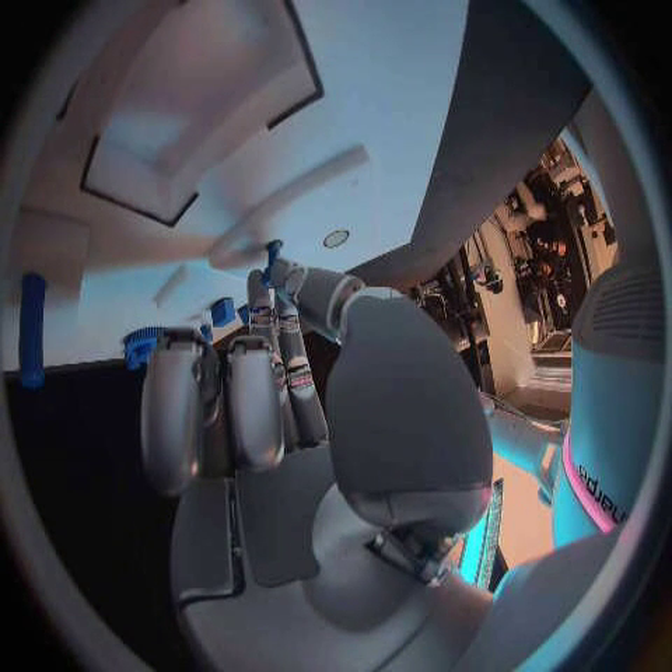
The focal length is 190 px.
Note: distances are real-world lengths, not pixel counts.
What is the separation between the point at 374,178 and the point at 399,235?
0.112 metres

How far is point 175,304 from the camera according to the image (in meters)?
0.139

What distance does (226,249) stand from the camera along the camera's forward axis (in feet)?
0.363

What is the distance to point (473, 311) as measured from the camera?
51.1cm

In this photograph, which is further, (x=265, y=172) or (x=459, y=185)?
(x=459, y=185)

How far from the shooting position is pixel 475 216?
206 millimetres

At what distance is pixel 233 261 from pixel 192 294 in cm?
5.4

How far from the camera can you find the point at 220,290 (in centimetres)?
15.3

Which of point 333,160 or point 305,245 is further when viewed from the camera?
point 305,245

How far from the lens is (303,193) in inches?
3.71

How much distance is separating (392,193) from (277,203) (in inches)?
3.44

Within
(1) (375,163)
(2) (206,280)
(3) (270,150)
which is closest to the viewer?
(3) (270,150)

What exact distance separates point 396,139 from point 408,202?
7.1 centimetres

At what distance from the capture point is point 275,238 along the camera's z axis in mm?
120

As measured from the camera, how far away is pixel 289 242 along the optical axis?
13.2 centimetres

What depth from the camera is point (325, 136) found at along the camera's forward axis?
0.227 feet

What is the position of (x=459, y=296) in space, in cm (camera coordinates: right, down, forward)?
(40.0, -9.5, 50.7)

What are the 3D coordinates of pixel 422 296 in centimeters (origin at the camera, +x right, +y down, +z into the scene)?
(61.1, -20.6, 118.5)

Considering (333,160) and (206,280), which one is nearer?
(333,160)

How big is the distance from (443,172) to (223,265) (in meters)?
0.181

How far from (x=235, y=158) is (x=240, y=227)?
0.042 m

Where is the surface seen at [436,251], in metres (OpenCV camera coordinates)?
(0.196, -0.125, 0.311)

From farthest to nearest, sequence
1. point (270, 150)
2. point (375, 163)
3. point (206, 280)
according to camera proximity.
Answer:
point (206, 280) → point (375, 163) → point (270, 150)
